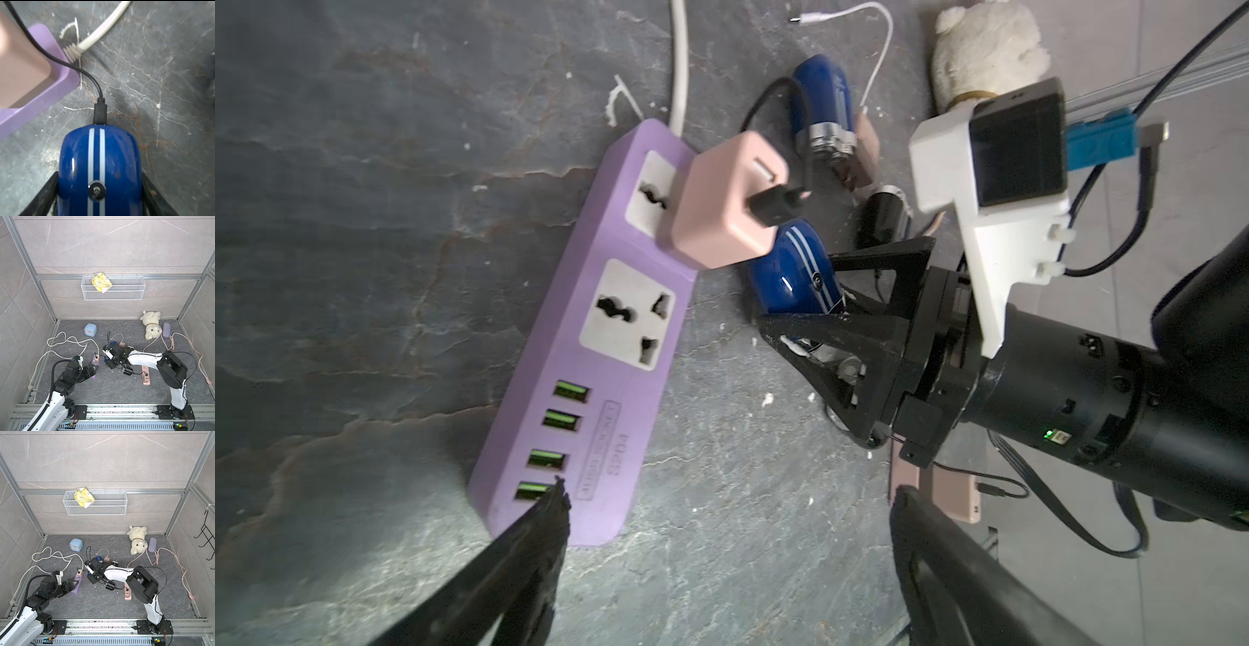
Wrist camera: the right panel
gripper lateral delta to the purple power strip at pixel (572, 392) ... 2.2 in left
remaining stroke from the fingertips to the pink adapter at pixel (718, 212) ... 2.5 in
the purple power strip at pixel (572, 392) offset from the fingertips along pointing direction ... 1.7 in
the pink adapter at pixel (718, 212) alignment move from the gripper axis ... 0.2 in left, 2.3 in up
